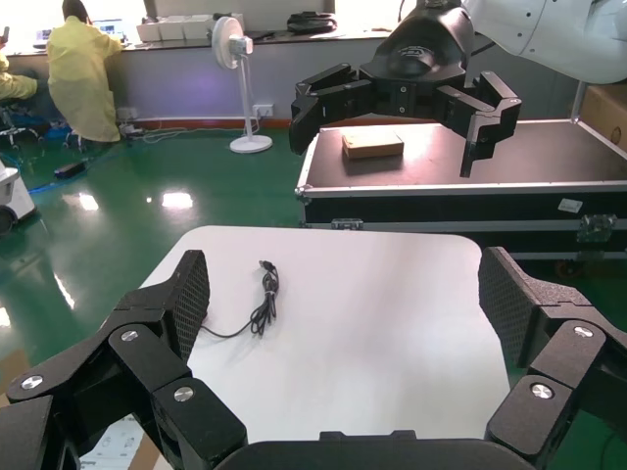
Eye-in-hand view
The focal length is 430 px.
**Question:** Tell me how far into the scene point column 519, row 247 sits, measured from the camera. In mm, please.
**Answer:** Roughly 1657 millimeters from the viewpoint.

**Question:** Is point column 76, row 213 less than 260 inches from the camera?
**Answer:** yes

